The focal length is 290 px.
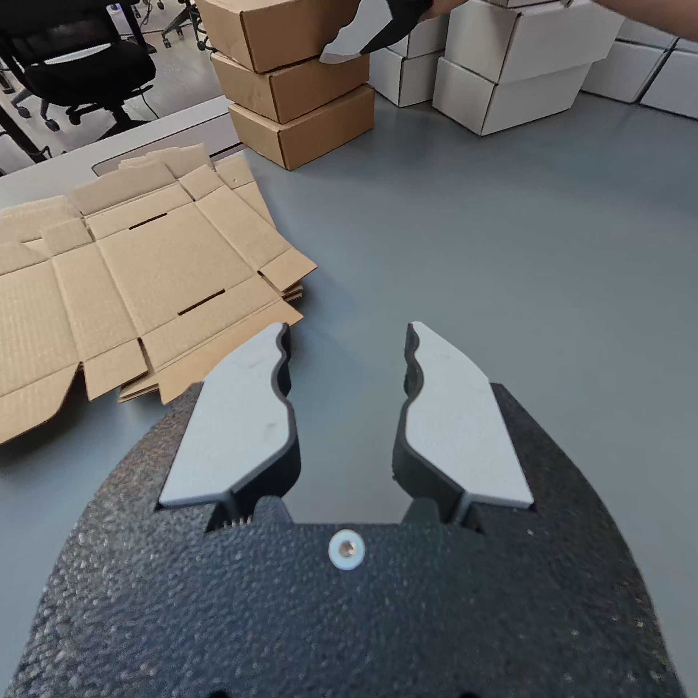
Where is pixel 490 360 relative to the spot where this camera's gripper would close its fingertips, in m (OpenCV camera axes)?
(0.103, 0.019, 0.070)

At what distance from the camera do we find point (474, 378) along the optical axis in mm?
91

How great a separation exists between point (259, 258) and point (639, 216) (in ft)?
1.198

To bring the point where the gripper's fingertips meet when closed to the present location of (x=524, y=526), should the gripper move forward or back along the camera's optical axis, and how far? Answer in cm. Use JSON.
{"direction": "back", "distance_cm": 8.7}

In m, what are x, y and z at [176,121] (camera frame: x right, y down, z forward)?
(-0.259, -0.341, 0.438)

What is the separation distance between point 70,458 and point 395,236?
0.307m

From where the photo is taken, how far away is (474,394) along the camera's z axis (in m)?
0.086

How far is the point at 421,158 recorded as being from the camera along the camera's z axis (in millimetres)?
357

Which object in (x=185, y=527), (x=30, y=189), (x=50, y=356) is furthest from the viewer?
(x=30, y=189)

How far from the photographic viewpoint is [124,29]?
1.799 meters

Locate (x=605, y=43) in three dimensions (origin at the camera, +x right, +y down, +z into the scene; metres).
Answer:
(0.291, -0.346, 0.332)

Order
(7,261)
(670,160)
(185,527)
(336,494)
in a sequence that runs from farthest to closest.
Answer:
(670,160) > (7,261) > (336,494) > (185,527)

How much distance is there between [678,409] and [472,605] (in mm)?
242

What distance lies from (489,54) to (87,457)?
522 millimetres

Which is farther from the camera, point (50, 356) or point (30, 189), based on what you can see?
point (30, 189)

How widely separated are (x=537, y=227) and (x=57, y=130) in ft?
10.430

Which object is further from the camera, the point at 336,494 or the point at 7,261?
the point at 7,261

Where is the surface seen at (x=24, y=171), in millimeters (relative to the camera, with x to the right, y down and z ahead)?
(-423, -231, 381)

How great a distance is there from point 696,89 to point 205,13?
571mm

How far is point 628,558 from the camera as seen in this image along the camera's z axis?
51 mm

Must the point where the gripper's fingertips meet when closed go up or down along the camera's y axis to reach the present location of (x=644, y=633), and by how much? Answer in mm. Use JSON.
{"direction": "down", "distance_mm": 53}

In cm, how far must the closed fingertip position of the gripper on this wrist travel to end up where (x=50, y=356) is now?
22.7

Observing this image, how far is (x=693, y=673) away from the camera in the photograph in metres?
0.129

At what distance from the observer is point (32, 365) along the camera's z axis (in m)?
0.208

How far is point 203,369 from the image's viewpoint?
0.621 feet

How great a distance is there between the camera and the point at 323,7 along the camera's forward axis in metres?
0.286

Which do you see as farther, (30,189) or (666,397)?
(30,189)
